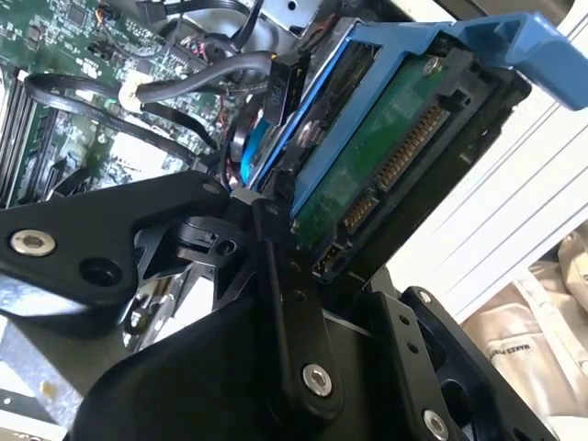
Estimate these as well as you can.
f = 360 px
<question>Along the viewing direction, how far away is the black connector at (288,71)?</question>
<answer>Its depth is about 11.2 cm.</answer>
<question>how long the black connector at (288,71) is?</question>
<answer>Best guess, 2.3 cm.</answer>
